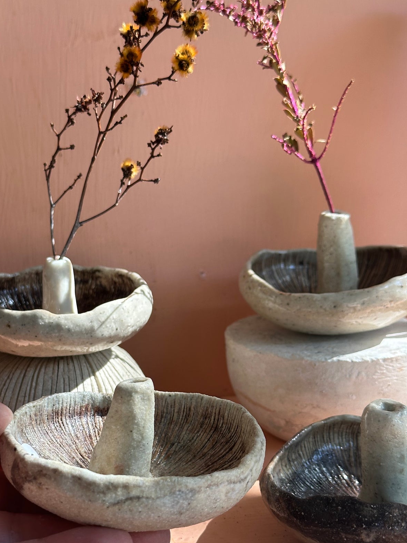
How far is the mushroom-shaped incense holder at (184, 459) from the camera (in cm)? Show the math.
Endpoints: (0, 457), (264, 457)
Physical size ≈ 9.9 cm
Size in pixels = 264 − 0 = 264 px
Focal length ≈ 600 px
Depth = focal length × physical size ÷ size in pixels = 600 × 9.9 ÷ 264 = 22.5 cm
